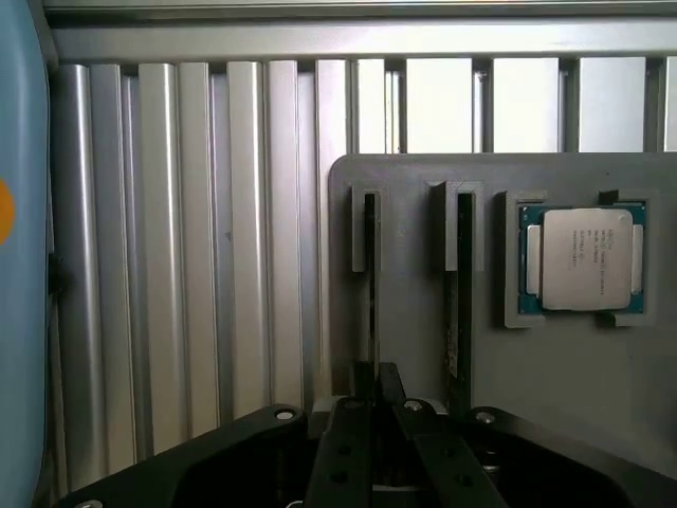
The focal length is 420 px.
depth of the spot at pixel (77, 430)
=> 19.4 cm
what depth is the ram near (371, 307) at
=> 17.8 cm
I want to know how far the grey holder near (414, 338) is from the camera.
=> 18.5 cm
What depth would a depth sensor at the camera report for the processor near (587, 258)?
=> 16.9 cm
What's the z-distance of the spot at pixel (545, 110) from the camera?
=> 18.8 cm
What's the depth to the spot at pixel (175, 341)?
=> 19.2 cm
Using depth, how far is the ram near (371, 307) from the processor near (587, 258)?
=> 9.1 cm
